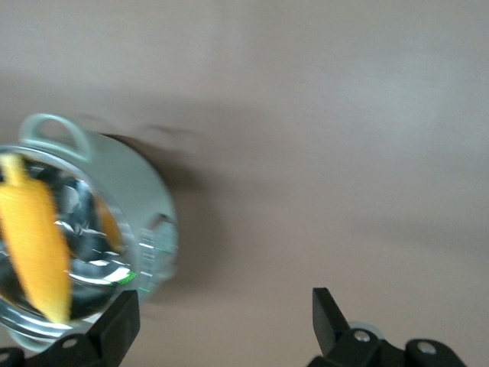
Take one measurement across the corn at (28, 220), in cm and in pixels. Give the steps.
Physical size ≈ 20.0 cm
Edges: (8, 153), (59, 322)
Apparent size = √((59 - 8)² + (322 - 153)²) = 177 px
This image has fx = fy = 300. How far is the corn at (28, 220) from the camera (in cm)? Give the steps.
Depth = focal length × physical size / apparent size = 300 × 20.0 / 177 = 33.9 cm
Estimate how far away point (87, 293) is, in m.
0.38
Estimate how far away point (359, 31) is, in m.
0.34
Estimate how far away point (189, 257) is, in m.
0.45
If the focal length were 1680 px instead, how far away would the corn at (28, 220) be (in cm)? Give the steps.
Depth = focal length × physical size / apparent size = 1680 × 20.0 / 177 = 189.8 cm
